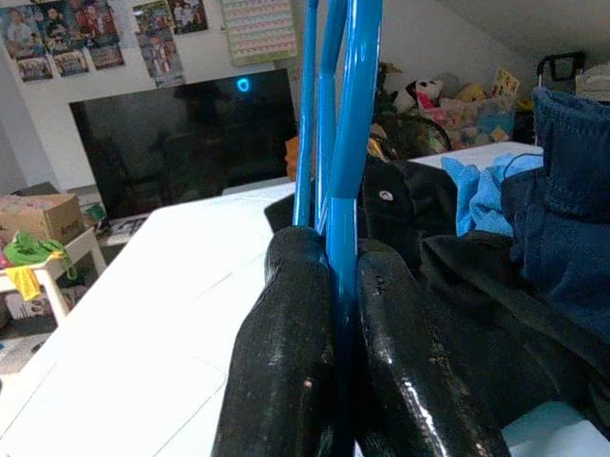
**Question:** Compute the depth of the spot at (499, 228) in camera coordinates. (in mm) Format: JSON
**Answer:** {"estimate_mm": 257}

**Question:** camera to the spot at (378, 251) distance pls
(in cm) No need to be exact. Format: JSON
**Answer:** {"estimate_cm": 8}

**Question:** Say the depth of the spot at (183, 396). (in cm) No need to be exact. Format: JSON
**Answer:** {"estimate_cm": 32}

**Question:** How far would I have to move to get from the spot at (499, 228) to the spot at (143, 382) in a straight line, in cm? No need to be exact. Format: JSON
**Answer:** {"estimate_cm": 32}

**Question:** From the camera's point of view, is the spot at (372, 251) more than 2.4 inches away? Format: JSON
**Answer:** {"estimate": true}

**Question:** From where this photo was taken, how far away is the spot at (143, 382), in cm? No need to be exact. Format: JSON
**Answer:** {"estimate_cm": 34}

